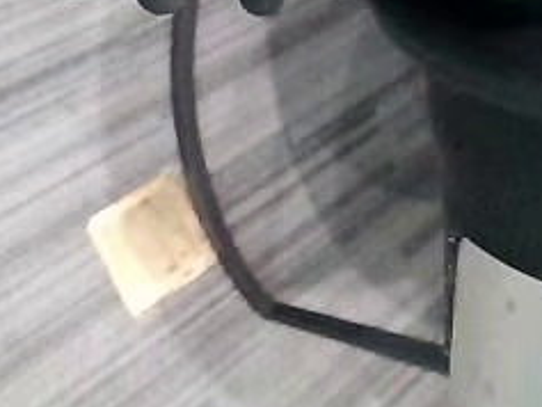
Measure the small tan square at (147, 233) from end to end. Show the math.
Actual span ≈ 9.2 cm
Opposite edges: (127, 195), (177, 288)
Apparent span = √((177 − 127)² + (288 − 195)²) = 106 px
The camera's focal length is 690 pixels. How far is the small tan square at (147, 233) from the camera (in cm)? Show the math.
Distance from the camera = focal length × actual span / apparent span = 690 × 9.2 / 106 = 59.9 cm
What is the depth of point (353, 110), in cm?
68.0
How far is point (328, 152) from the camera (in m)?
0.667
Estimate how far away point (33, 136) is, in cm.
53.9
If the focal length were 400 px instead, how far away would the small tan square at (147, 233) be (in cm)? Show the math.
Distance from the camera = focal length × actual span / apparent span = 400 × 9.2 / 106 = 34.7 cm
